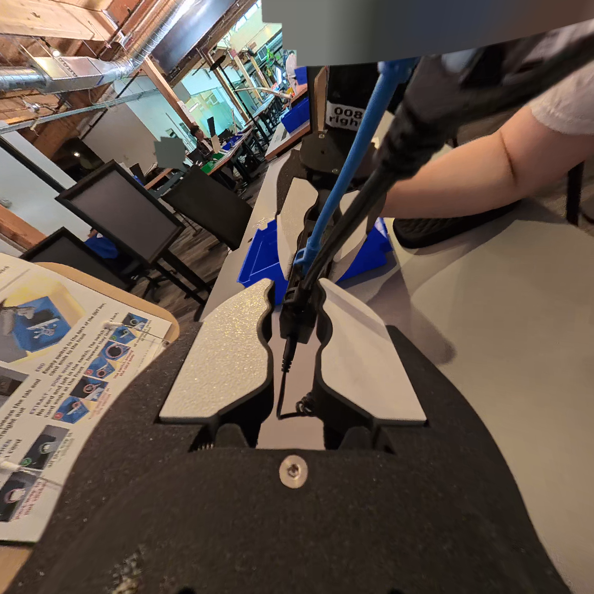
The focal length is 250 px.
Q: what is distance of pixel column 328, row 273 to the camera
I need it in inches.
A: Around 7.7 in
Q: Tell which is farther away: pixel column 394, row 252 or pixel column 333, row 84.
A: Pixel column 394, row 252
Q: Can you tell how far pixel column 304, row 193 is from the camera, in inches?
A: Around 8.5 in
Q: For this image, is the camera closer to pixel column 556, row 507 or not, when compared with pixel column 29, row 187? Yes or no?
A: Yes
